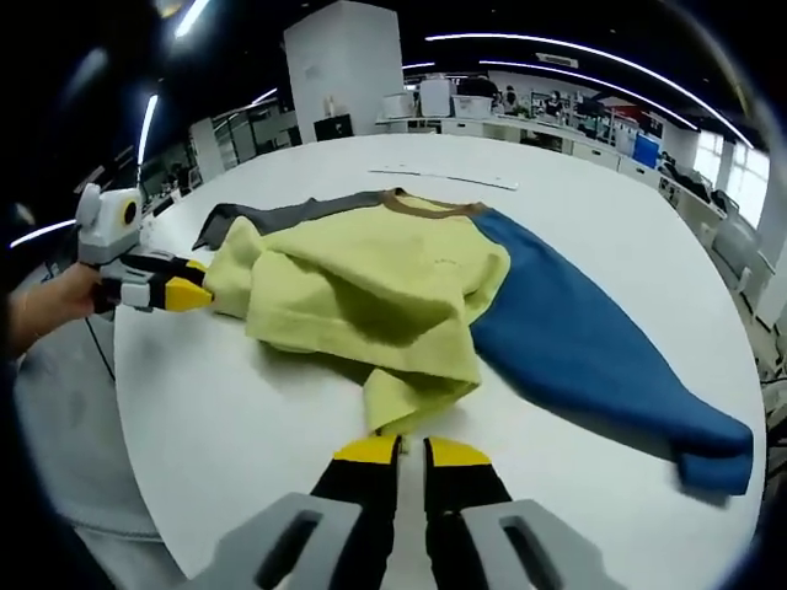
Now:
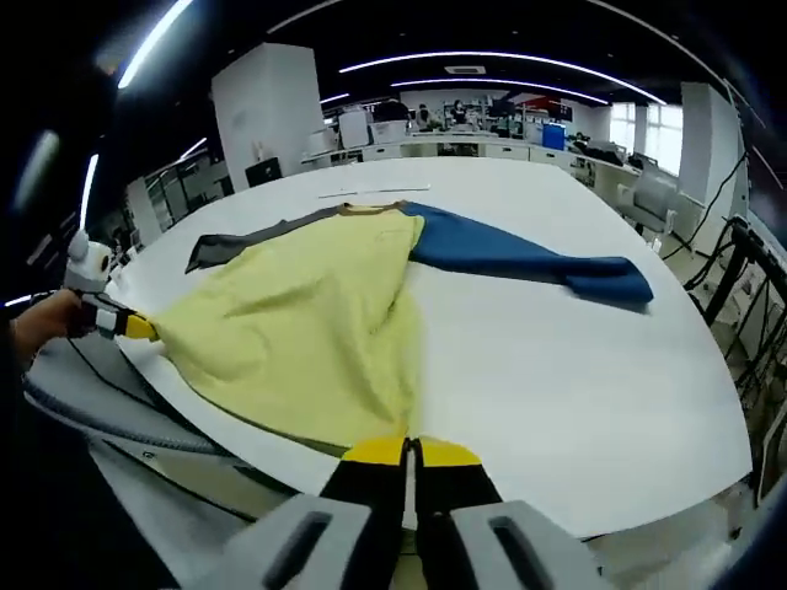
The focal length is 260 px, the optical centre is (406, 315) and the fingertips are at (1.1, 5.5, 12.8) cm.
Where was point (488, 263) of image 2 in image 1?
[590, 400]
